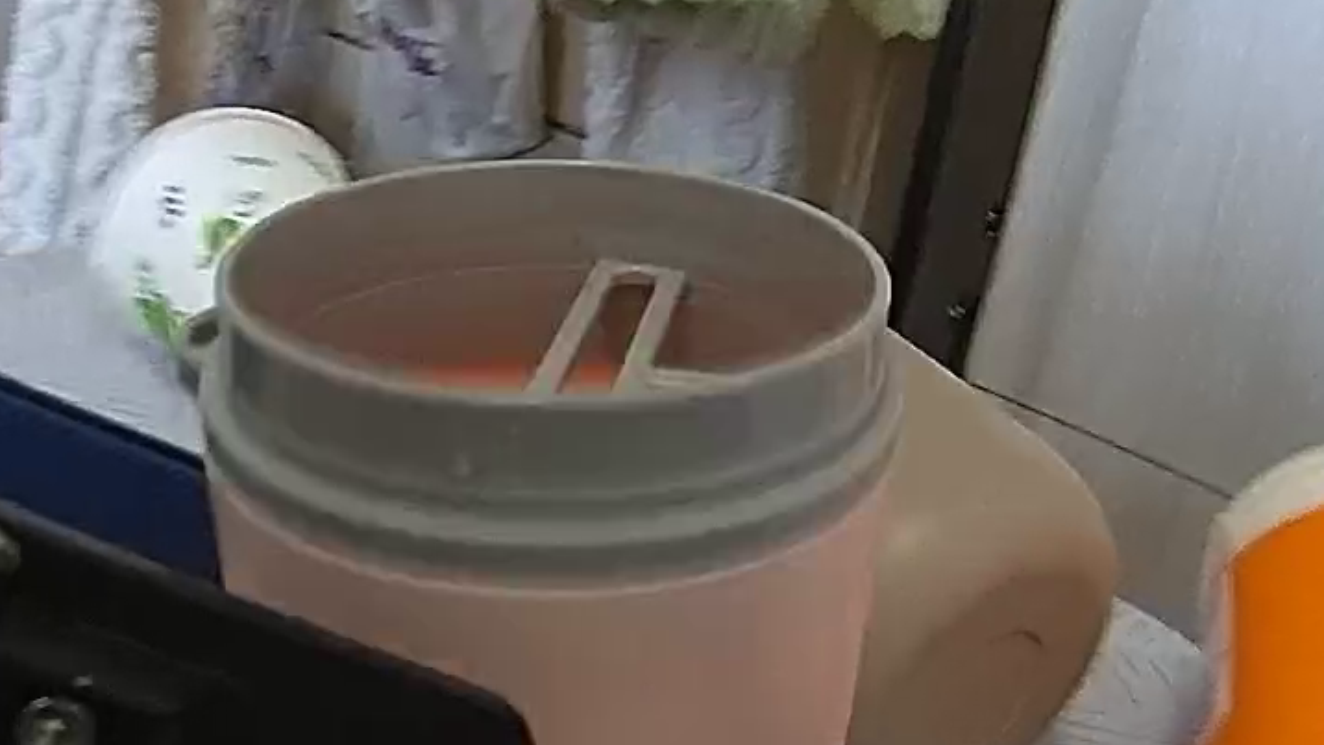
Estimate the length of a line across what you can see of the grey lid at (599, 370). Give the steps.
Actual size ≈ 5.2 cm
Opposite edges: (204, 370), (894, 370)
Size in pixels = 894 - 204 = 690 px
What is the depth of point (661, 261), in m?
0.129
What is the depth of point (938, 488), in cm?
20.6
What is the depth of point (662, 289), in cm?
12.7
